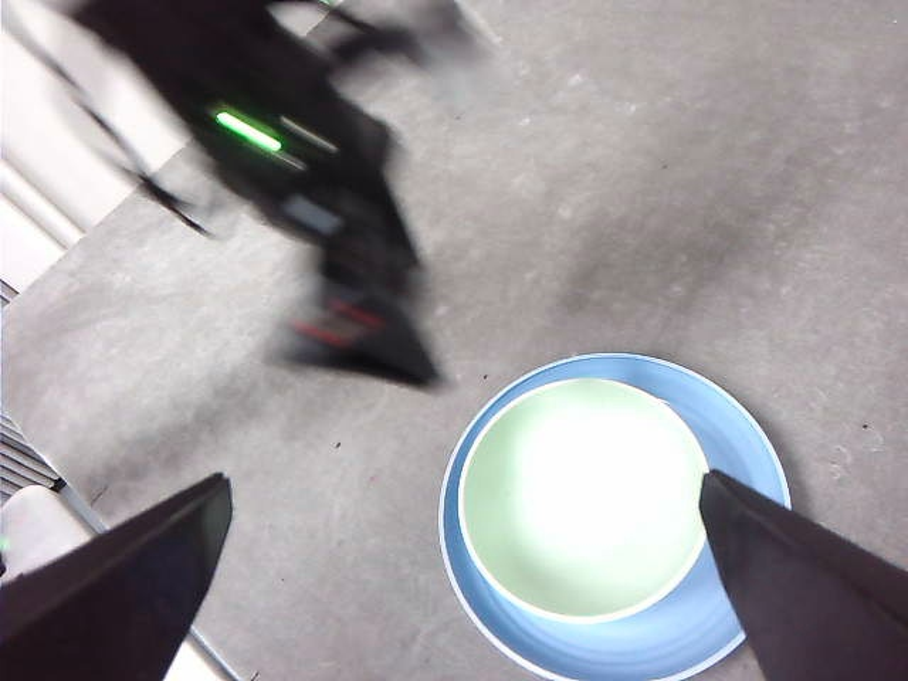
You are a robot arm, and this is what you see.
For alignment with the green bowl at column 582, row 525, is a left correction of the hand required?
no

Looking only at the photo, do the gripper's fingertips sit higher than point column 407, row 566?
yes

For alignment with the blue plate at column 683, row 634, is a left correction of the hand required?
no

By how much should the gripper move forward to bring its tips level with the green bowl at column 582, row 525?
20.1 cm

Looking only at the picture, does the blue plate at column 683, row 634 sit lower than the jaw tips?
yes

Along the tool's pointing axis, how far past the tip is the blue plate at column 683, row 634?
15.4 cm

